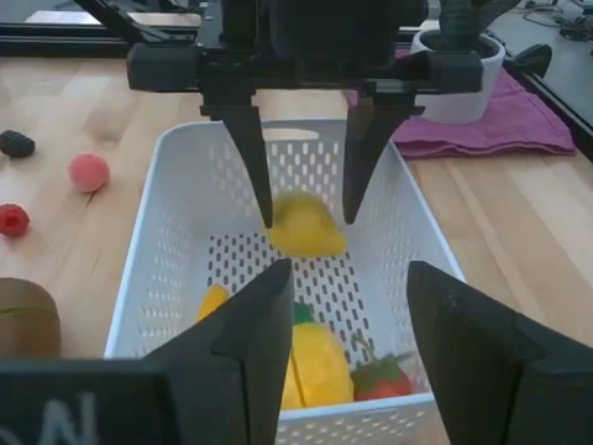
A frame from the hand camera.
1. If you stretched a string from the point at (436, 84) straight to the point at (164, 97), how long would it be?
36.4 cm
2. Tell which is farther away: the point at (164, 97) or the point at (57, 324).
the point at (164, 97)
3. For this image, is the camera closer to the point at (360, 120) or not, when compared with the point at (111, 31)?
yes
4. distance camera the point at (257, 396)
7.4 cm
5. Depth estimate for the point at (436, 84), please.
21.4 cm
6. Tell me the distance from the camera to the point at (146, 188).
22.0 cm
